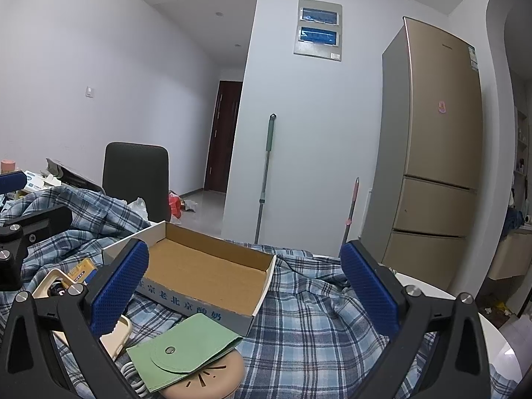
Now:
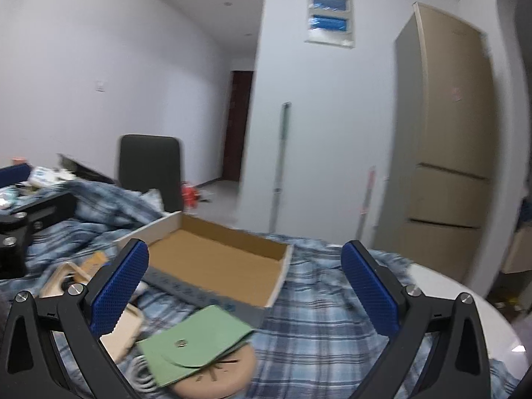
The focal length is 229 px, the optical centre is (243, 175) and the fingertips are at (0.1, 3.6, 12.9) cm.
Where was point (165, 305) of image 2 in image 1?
[152, 313]
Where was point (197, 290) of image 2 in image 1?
[183, 298]
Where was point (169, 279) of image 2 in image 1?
[155, 287]
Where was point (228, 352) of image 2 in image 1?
[216, 359]
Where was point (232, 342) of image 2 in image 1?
[219, 348]
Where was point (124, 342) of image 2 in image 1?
[114, 348]
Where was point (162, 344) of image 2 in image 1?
[151, 350]
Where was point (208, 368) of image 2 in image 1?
[197, 374]
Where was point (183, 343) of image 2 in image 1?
[171, 350]
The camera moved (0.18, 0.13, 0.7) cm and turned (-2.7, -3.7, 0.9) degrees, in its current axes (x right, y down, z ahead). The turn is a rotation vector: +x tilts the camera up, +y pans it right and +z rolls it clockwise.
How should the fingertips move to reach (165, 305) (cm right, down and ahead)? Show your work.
Match in image 1: (152, 313)
Lens distortion: too large to triangulate
Estimated depth ≈ 24.9 cm
Right of the camera ≈ -10.0 cm
Down from the camera ≈ 16.9 cm
Offset = (right, down, depth) − fingertips = (-10.0, 16.9, 24.9) − (0.1, 3.6, 12.9) = (-10.1, 13.3, 12.0) cm
Between the fingers? no
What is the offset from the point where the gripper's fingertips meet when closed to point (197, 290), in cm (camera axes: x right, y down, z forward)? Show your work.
Match in image 1: (183, 298)
Lens distortion: too large to triangulate
Estimated depth ≈ 25.2 cm
Right of the camera ≈ -5.7 cm
Down from the camera ≈ 14.2 cm
Offset = (right, down, depth) − fingertips = (-5.7, 14.2, 25.2) − (0.1, 3.6, 12.9) = (-5.8, 10.6, 12.3) cm
Between the fingers? no
